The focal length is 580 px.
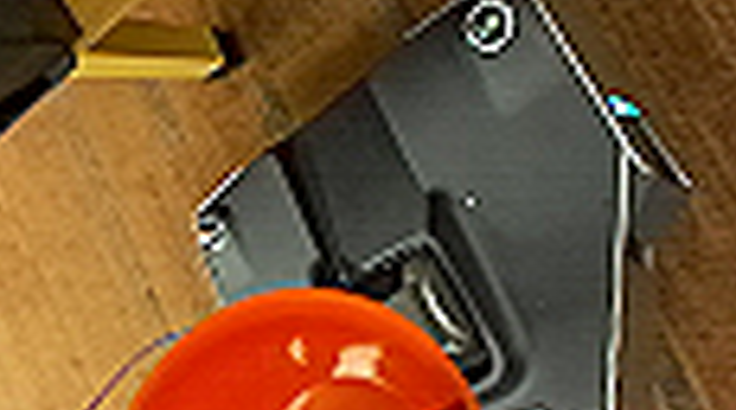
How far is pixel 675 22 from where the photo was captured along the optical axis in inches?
30.58

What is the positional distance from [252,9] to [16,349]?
4.818ft

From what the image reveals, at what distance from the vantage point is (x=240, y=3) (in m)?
1.161

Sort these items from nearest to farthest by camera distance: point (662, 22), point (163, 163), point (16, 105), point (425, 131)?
1. point (16, 105)
2. point (425, 131)
3. point (662, 22)
4. point (163, 163)

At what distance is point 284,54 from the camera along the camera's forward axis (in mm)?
1128

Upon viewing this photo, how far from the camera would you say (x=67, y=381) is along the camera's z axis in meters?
1.776

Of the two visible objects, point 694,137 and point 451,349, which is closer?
point 451,349

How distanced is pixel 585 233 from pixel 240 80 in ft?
2.707

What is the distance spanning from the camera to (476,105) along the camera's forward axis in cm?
65.4

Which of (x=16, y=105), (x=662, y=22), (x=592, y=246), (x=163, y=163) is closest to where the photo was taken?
(x=16, y=105)

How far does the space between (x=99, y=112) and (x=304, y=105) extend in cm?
64.7

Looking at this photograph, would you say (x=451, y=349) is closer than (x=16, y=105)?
No

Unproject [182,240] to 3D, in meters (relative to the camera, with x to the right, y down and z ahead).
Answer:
(-0.441, 0.084, 1.384)

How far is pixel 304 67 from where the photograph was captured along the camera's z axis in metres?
1.110

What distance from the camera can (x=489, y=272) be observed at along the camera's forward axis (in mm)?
656

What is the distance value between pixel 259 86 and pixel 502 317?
0.743 metres

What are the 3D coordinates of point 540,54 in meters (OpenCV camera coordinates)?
(0.184, -0.160, 0.609)

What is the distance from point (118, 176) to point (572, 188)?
1205 mm

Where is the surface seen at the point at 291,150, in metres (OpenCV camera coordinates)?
(-0.115, -0.082, 0.865)

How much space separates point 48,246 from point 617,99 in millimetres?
1628

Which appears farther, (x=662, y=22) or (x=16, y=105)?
(x=662, y=22)

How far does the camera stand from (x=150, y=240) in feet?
4.748

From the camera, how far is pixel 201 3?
1.214 meters
